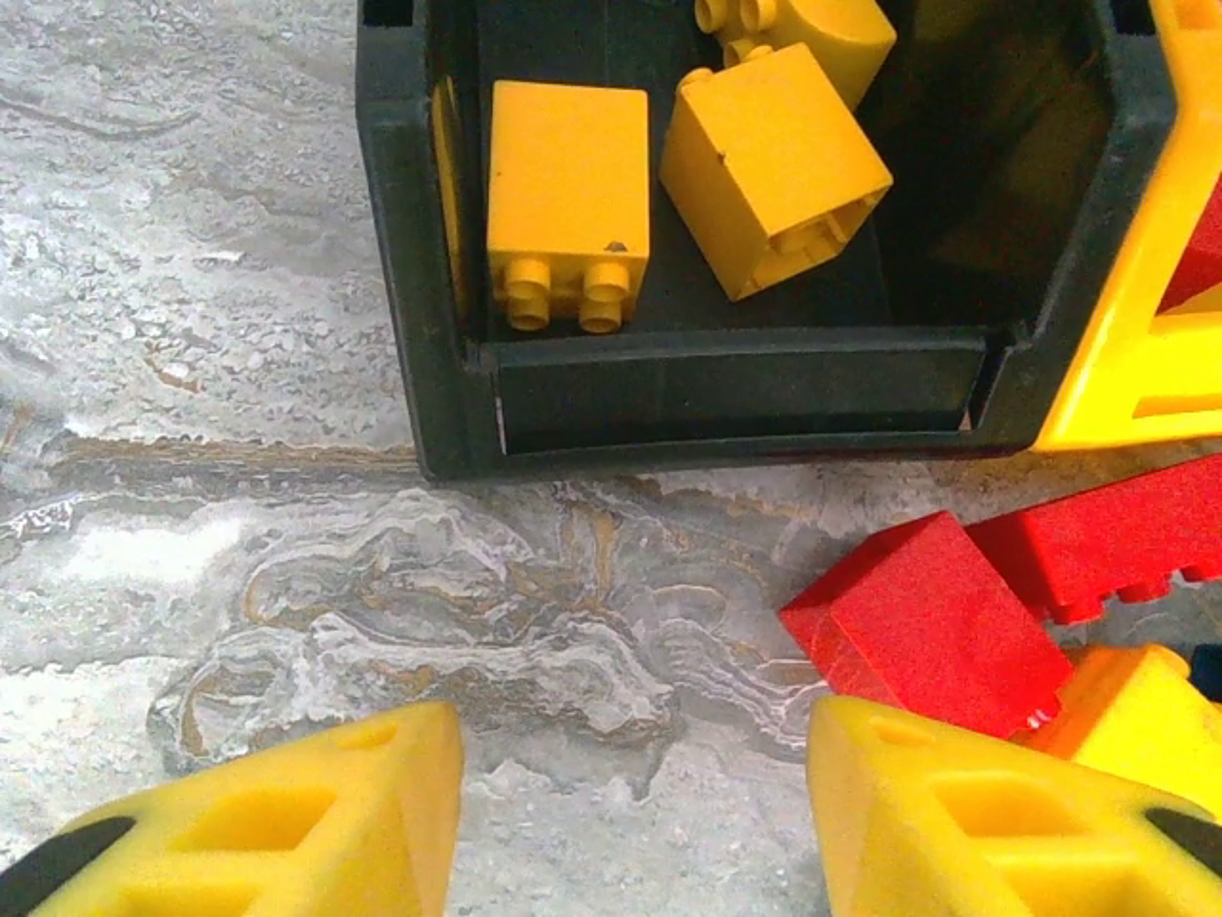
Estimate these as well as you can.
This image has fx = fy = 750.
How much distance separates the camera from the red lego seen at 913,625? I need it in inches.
Relative to the camera, the red lego seen at 913,625 sits at a depth of 5.4 in.
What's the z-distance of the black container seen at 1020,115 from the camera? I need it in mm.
Measured from the camera, the black container seen at 1020,115 is 134 mm away.
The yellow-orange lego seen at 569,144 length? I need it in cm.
At full length, the yellow-orange lego seen at 569,144 measures close to 4.7 cm.
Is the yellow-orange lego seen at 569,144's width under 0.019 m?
No.
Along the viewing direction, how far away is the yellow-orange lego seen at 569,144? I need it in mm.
The yellow-orange lego seen at 569,144 lies at roughly 150 mm from the camera.
